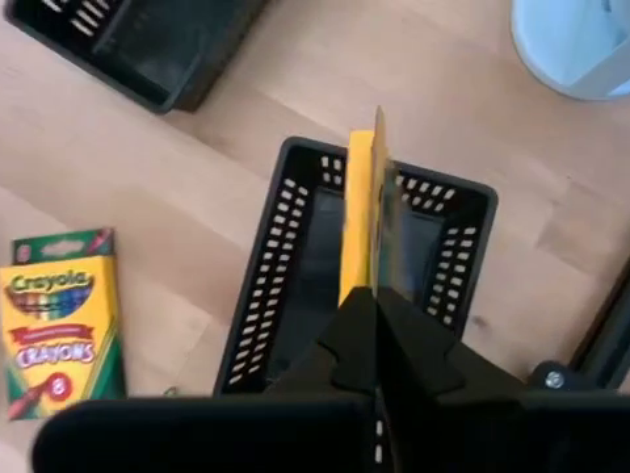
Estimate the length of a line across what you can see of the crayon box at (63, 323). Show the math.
True size ≈ 7.4 cm
Endpoints: (3, 328), (116, 319)
Size in pixels = √((116 − 3)² + (328 − 319)²) = 113 px
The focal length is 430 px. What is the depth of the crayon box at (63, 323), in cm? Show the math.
Distance = focal length × true size / size in pixels = 430 × 7.4 / 113 = 28.2 cm
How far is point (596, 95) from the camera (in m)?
0.251
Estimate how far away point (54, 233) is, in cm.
28.3
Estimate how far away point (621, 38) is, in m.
0.250
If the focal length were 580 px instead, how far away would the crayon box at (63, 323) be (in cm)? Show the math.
Distance = focal length × true size / size in pixels = 580 × 7.4 / 113 = 38.0 cm
